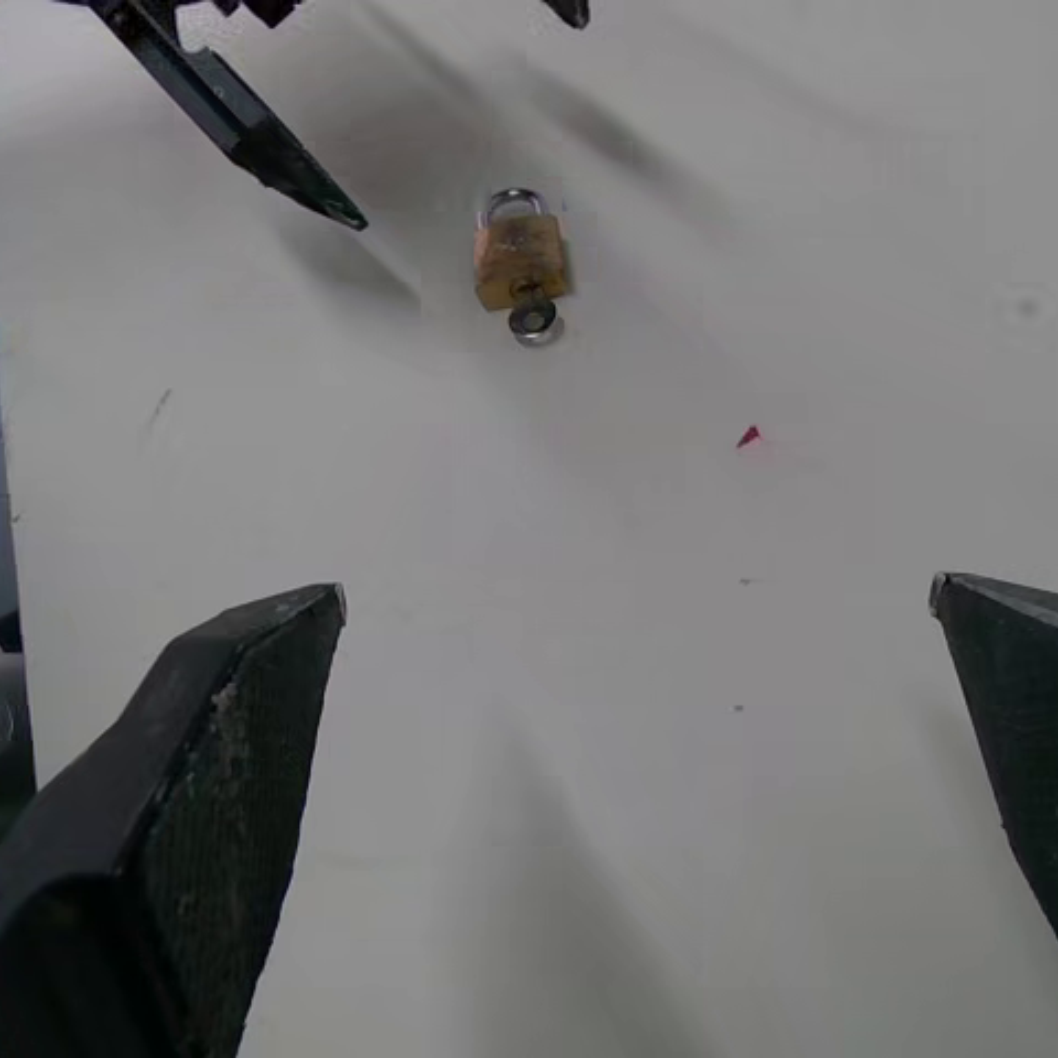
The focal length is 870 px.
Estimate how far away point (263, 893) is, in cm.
7.5
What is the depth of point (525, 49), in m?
0.289
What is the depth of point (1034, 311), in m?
0.190
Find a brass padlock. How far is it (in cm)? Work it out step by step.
Position in the image: (521, 254)
Opposite edges: (477, 270), (565, 263)
Size in pixels = sqrt((565 - 477)**2 + (270 - 263)**2) = 88 px
Actual size ~ 2.3 cm
Depth = focal length * actual size / size in pixels = 870 * 2.3 / 88 = 22.7 cm
